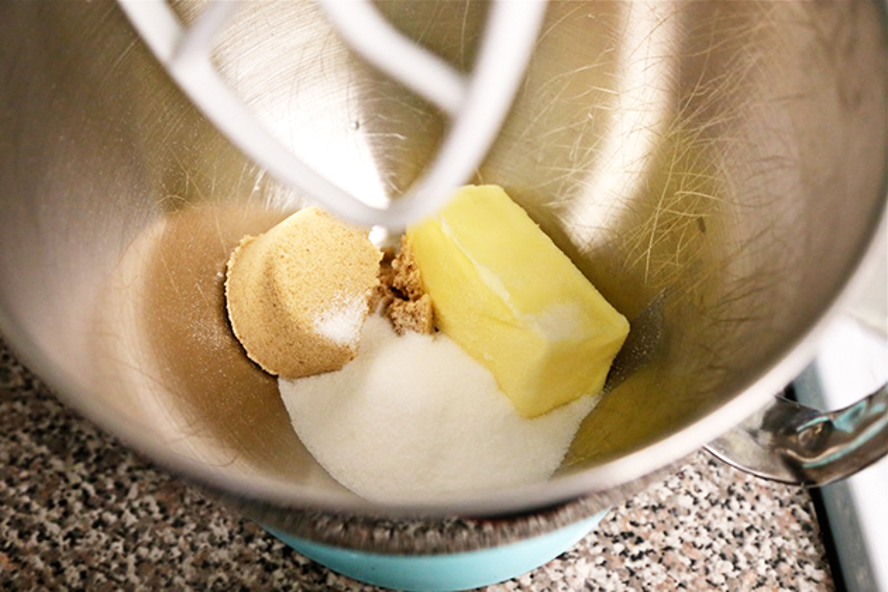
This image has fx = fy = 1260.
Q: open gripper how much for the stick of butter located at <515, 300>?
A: Approximately 4.9 cm
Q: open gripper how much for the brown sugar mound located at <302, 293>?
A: Approximately 6.1 cm
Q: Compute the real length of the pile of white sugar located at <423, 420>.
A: Approximately 10.4 cm
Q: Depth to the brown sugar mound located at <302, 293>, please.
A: Approximately 46.4 cm
